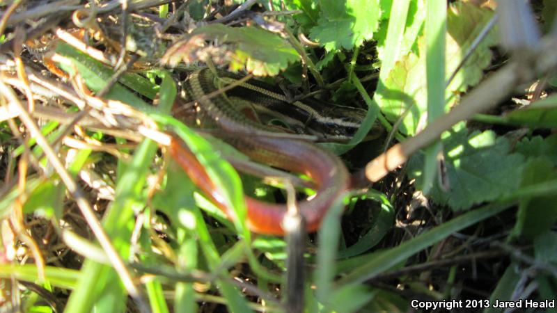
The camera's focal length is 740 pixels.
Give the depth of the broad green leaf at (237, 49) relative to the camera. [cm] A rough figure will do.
About 23 cm.
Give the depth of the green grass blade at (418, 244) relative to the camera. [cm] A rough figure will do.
About 21 cm.
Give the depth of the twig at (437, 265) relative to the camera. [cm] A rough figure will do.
About 22 cm.
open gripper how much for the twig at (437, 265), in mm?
About 2 mm.
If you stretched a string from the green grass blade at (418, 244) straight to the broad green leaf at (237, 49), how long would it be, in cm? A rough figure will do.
About 8 cm.
